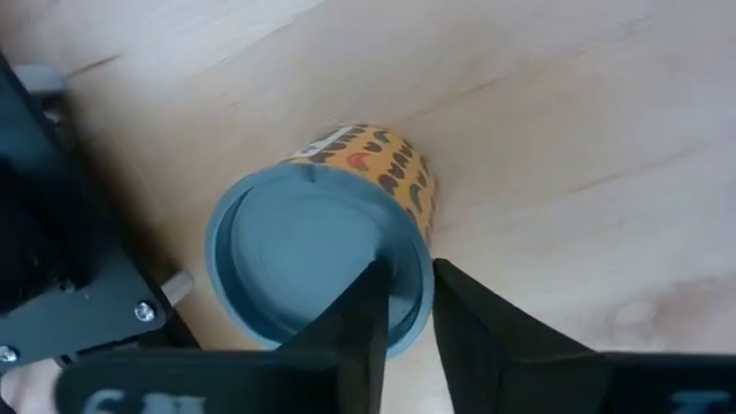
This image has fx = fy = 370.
relative position of the orange-patterned can wrt fingertips in gripper coords
I need it in cm. Tell me briefly.
Answer:
Getting the fingertips onto the orange-patterned can requires moving 2.2cm left, 1.0cm up and 0.6cm back.
